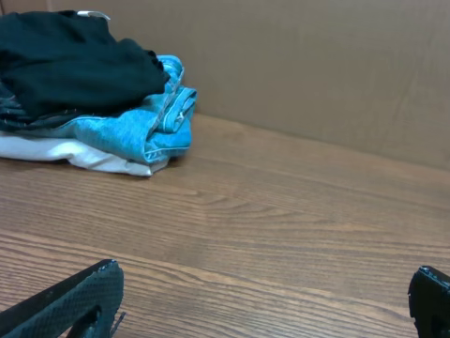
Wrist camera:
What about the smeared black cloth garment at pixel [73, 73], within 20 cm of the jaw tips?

No.

